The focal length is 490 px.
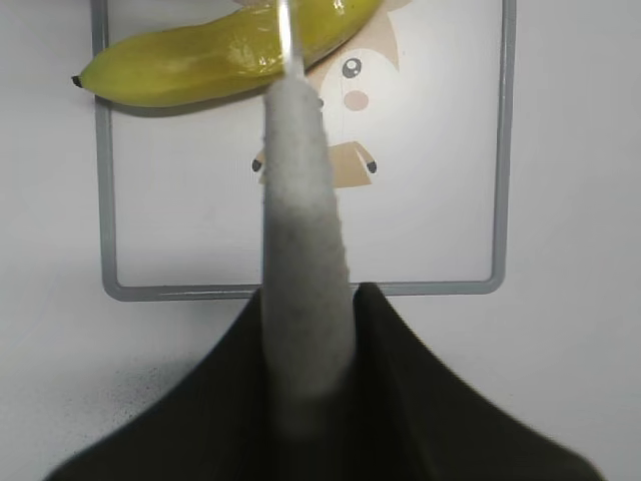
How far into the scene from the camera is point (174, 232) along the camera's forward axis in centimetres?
26.7

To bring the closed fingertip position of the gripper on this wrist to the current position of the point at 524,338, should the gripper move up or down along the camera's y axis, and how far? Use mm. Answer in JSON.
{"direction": "down", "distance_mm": 44}

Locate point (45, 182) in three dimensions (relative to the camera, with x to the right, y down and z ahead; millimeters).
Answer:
(-147, -21, 263)

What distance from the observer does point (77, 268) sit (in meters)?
0.27

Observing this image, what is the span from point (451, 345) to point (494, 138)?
0.401 feet

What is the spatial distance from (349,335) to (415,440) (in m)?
0.03

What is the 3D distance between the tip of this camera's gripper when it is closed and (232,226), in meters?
0.16

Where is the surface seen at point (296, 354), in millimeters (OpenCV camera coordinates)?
(-5, 24, 90)

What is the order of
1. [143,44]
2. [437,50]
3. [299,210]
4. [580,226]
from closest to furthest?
[299,210] < [143,44] < [437,50] < [580,226]

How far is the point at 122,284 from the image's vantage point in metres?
0.27

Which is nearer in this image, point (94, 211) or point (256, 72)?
point (256, 72)

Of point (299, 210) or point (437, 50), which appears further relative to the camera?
point (437, 50)

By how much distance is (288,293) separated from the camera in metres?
0.10

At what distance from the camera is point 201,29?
0.753 ft

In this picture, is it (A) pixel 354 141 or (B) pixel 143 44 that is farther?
(A) pixel 354 141

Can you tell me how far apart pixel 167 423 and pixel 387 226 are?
0.716ft

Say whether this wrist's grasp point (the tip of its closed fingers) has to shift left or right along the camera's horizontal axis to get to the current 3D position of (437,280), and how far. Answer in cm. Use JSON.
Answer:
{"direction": "right", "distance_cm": 6.7}

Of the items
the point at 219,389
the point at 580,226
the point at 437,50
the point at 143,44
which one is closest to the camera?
the point at 219,389

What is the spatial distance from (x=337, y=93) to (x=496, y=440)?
0.738 feet

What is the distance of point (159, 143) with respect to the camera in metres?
0.26

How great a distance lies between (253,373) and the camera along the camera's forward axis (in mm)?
81

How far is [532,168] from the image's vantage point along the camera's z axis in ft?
0.92

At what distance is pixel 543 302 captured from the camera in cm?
29.3

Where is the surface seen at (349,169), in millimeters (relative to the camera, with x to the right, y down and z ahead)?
(15, -29, 270)

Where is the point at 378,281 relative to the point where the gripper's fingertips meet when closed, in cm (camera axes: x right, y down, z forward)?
(3.3, 0.8, 15.8)

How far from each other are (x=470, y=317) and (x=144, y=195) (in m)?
0.20

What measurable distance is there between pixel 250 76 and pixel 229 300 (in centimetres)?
12.4
